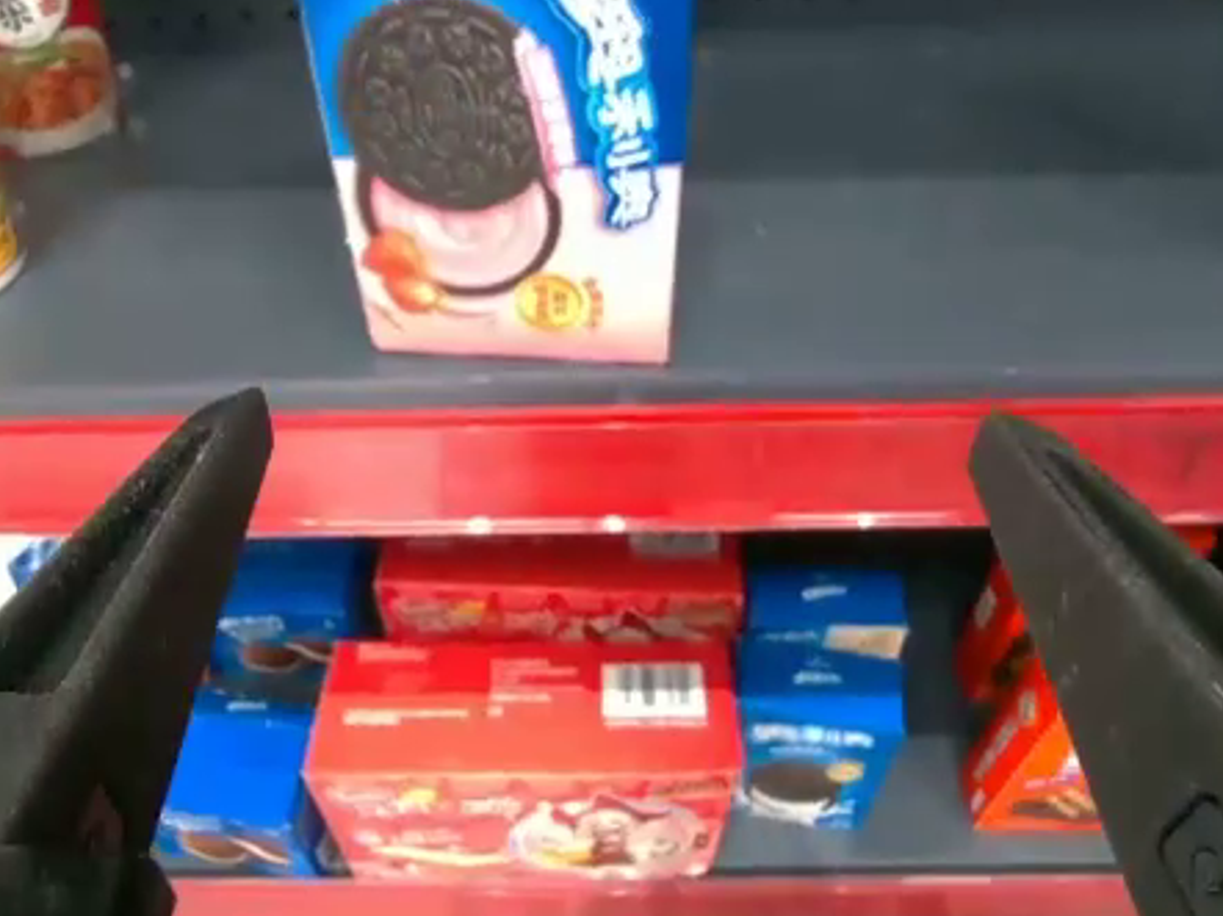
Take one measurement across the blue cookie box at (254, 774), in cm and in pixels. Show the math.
True span ≈ 10.8 cm
Opposite edges: (245, 874), (261, 706)
Span in pixels = √((261 - 245)² + (874 - 706)²) = 169 px
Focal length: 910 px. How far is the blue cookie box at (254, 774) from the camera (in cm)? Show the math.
Depth = focal length · true span / span in pixels = 910 · 10.8 / 169 = 58.2 cm
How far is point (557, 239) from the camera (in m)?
0.238
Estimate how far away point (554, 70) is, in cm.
20.6
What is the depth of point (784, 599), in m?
0.527
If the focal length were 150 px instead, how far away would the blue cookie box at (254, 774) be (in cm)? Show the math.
Depth = focal length · true span / span in pixels = 150 · 10.8 / 169 = 9.6 cm
